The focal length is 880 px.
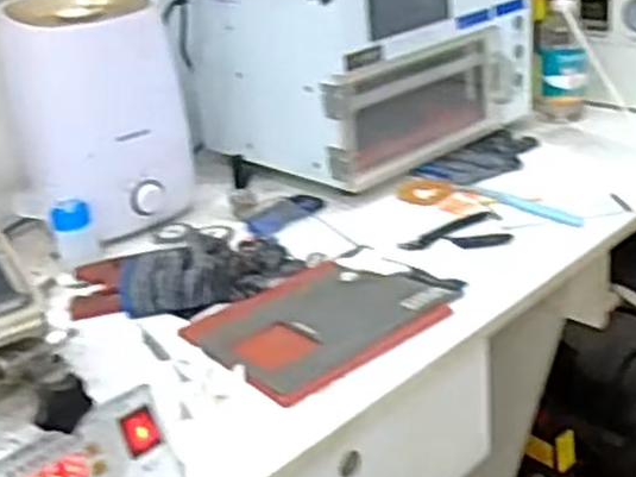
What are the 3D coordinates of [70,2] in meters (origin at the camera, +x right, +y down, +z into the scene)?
(-0.275, -0.262, 0.984)

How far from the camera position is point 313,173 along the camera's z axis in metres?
1.08

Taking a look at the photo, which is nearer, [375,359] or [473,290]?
[375,359]

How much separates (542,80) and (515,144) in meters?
0.13

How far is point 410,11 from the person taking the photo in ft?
3.33

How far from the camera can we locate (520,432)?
3.895ft

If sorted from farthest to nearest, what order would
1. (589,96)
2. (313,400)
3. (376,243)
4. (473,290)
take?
(589,96) → (376,243) → (473,290) → (313,400)

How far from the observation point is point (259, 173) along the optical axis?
46.09 inches

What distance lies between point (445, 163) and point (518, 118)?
175 millimetres

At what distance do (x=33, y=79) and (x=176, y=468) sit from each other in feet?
1.64

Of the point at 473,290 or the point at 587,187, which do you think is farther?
the point at 587,187

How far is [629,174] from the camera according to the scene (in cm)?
104.6

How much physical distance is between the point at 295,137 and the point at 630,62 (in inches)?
19.97

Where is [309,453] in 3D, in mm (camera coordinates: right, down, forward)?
(-6, 164, 676)

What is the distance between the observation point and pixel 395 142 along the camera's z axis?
1.09m

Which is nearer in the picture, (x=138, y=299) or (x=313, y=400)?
(x=313, y=400)

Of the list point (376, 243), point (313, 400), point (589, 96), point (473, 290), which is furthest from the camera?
point (589, 96)

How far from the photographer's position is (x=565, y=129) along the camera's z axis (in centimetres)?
126.5

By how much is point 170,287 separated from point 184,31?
406 mm

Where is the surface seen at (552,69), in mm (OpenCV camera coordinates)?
(333, -240, 1228)

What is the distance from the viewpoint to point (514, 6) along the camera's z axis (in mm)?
1150

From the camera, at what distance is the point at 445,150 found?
1.13m

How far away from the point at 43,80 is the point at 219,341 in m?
0.37
